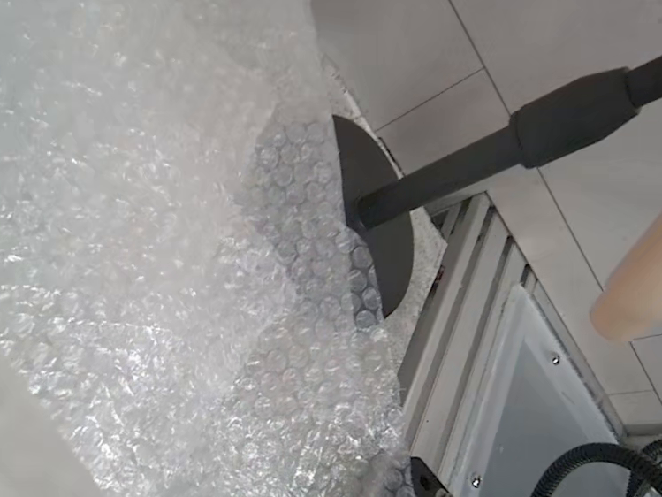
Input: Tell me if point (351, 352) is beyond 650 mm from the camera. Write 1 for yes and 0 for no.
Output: 0
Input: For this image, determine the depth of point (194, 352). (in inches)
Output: Roughly 9.0 in.
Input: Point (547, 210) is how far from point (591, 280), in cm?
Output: Roughly 6.6 cm.
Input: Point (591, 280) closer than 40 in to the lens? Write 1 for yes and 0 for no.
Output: 1
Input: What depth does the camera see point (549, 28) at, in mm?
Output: Roughly 369 mm.
